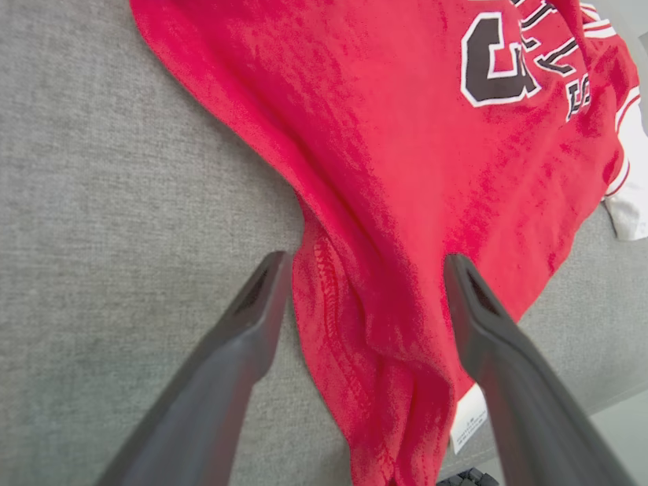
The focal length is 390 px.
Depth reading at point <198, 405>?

2.6 inches

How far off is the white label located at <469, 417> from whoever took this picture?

7.0 inches

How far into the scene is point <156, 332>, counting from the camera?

4.8 inches

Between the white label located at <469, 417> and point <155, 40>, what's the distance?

7.9 inches

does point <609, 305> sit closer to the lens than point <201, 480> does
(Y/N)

N

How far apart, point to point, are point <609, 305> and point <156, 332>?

12.4 inches

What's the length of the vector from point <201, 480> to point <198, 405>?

0.5 inches

